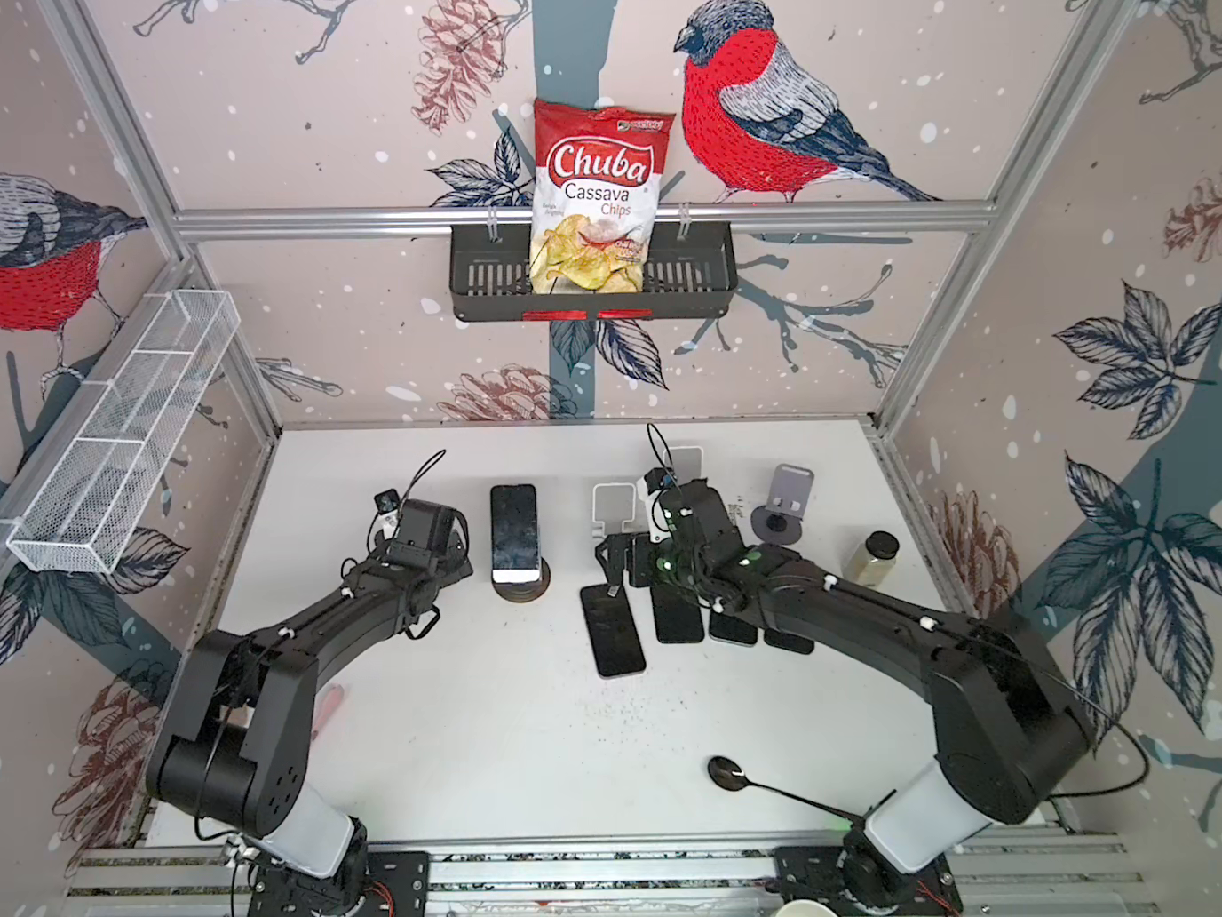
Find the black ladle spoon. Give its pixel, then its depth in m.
(726, 773), 0.810 m
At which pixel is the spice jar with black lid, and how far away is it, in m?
(870, 563), 0.941 m
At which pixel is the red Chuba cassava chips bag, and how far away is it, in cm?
(595, 171), 84.4 cm
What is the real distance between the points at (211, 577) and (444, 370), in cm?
53.4
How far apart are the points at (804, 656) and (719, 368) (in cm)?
53.8
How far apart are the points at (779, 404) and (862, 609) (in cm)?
77.4
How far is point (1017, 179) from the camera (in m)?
0.894
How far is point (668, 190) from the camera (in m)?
0.955
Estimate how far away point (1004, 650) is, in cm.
45.6
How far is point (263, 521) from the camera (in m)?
1.117
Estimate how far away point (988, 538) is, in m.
0.993
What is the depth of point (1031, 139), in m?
0.860
